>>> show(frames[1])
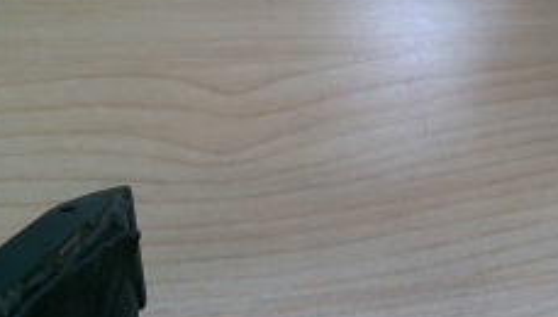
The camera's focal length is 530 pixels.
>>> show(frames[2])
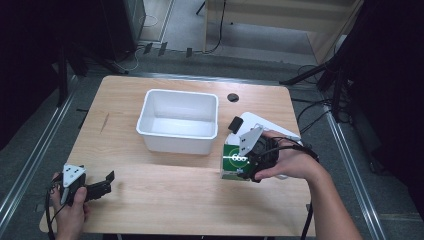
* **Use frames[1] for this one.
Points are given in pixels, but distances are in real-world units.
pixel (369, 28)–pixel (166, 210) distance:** 10.0 centimetres
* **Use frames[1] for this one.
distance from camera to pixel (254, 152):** 15.1 centimetres
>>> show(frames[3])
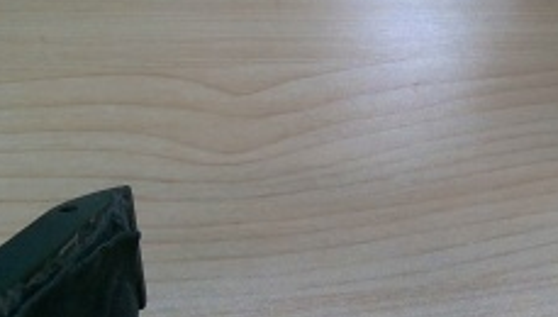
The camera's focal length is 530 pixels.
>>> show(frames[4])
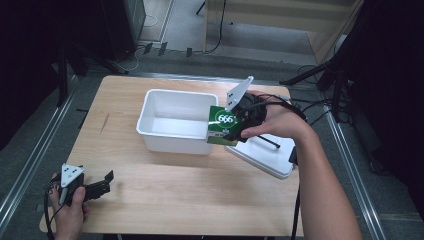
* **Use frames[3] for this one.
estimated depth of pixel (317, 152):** 15.1 centimetres
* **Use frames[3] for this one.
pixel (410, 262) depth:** 12.6 centimetres
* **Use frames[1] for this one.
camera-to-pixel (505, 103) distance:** 16.2 centimetres
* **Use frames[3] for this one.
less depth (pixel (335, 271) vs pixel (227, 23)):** Pixel (335, 271)
